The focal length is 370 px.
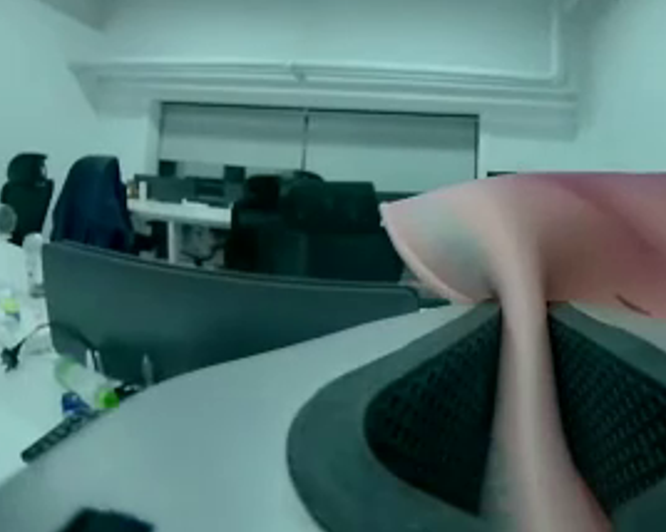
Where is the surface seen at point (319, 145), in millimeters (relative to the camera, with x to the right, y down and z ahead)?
(-182, -1156, 3802)

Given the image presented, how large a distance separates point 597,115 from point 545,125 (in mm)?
611

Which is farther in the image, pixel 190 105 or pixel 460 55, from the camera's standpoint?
pixel 190 105

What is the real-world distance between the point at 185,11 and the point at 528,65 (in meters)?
3.67

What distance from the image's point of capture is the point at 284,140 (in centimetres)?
389.6

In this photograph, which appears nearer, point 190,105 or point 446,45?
point 446,45

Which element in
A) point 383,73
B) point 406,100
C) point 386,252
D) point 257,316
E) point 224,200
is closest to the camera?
point 257,316

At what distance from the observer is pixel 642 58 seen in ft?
5.30

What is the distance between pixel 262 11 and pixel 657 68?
3.66m

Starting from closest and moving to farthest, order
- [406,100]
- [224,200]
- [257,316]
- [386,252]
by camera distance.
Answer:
[257,316] → [386,252] → [406,100] → [224,200]

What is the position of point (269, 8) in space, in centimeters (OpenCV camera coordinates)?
(-84.0, -239.7, 338.9)

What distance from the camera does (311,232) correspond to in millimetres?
1403

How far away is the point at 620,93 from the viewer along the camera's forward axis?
2.02 m

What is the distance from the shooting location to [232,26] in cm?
354.6

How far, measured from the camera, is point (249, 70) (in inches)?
127.05

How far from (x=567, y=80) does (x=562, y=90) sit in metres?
0.15

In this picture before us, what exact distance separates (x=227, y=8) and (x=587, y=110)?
3.80 meters

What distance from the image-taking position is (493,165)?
128.64 inches

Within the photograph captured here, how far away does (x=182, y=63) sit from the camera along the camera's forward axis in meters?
3.27

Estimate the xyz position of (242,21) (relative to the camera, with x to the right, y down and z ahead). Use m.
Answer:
(-1.107, -2.283, 3.501)

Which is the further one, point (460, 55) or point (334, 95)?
point (334, 95)

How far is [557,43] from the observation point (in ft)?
7.64

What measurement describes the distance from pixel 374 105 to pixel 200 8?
215.6 centimetres
